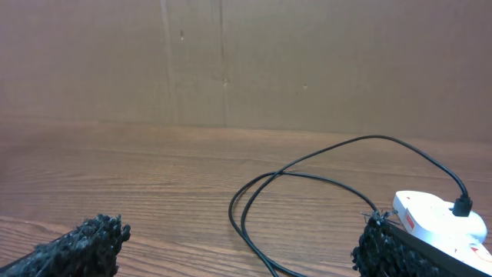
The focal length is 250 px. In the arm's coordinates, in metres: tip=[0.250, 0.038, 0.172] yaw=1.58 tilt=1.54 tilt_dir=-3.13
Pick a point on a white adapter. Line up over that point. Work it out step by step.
White adapter: at (453, 233)
Where the gripper would land: below the picture
Gap right in the picture ≈ 0.215 m
Gap up in the picture ≈ 0.117 m
Picture right, in the arm's axes = (cos(yaw), sin(yaw)) = (cos(1.58), sin(1.58)) = (-0.009, 1.000)
Picture up, in the arm's axes = (-sin(yaw), cos(yaw)) = (-1.000, -0.009)
Move = gap right × picture right + gap up × picture up = 0.215 × (-0.009, 1.000) + 0.117 × (-1.000, -0.009) = (-0.119, 0.214) m
Target = tip + move = (0.250, 0.038) + (-0.119, 0.214) = (0.131, 0.252) m
Length of the move = √((-0.119)² + 0.214²) = 0.245 m
Lined up already (within 0.02 m)? 0.245 ≥ 0.02, so no
